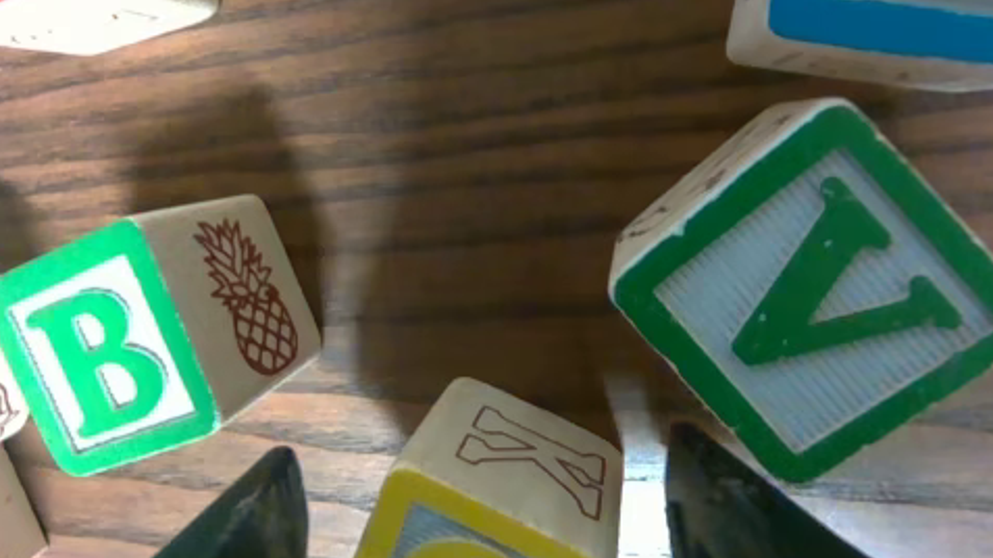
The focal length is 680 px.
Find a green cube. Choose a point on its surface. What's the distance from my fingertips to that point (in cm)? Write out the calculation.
Where the fingertips would meet: at (462, 497), depth: about 9.5 cm
Green cube: at (825, 302), depth: about 6.6 cm
Ahead = object depth - fingertip depth = 6.6 - 9.5 = -2.9 cm
Right of the fingertips: about 3.6 cm
Down from the fingertips: about -3.0 cm
Distance = sqrt(ahead^2 + right^2 + down^2) = sqrt((-2.9)^2 + 3.6^2 + (-3.0)^2) = 5.5 cm
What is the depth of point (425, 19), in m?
0.101
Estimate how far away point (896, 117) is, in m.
0.088
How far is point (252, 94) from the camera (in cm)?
11.0
